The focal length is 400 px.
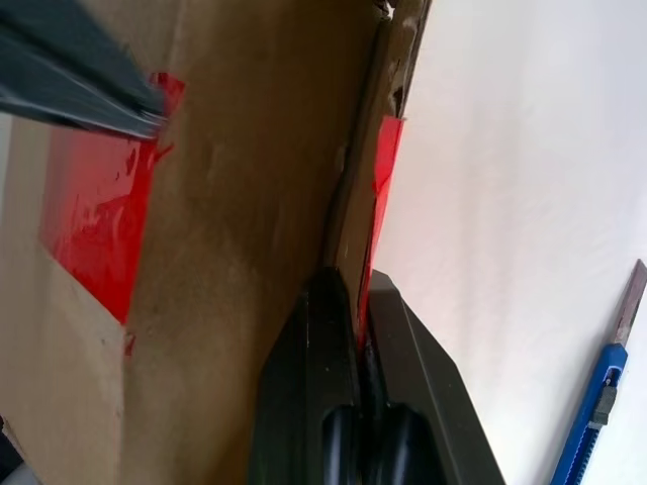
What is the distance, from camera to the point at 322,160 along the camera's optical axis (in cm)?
10.0

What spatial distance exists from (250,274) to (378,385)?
0.045 meters

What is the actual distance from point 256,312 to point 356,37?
0.072 m

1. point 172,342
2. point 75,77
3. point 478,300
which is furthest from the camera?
point 478,300

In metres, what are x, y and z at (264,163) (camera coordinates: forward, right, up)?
(0.092, -0.012, 0.018)

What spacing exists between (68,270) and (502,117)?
0.171m

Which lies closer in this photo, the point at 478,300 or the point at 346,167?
the point at 346,167

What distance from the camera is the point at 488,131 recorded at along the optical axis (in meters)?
0.171

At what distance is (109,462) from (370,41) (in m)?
0.118

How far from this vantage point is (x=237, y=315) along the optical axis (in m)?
0.094

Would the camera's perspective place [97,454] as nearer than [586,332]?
Yes

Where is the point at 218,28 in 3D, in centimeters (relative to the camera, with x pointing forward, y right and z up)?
(8.6, -2.1, 4.6)

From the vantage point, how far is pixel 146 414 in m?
0.088

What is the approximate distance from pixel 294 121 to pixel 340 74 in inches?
0.70

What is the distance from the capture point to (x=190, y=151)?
3.30 inches

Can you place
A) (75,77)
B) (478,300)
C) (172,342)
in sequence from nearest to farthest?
(75,77)
(172,342)
(478,300)

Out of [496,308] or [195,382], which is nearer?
[195,382]

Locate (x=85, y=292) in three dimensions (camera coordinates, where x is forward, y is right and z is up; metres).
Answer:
(0.094, -0.055, -0.012)

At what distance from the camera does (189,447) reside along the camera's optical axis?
90 mm

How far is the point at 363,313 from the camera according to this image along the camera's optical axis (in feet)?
0.225

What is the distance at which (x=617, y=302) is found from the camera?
183mm

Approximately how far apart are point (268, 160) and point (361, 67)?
0.116ft

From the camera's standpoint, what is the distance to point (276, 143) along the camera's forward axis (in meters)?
0.093
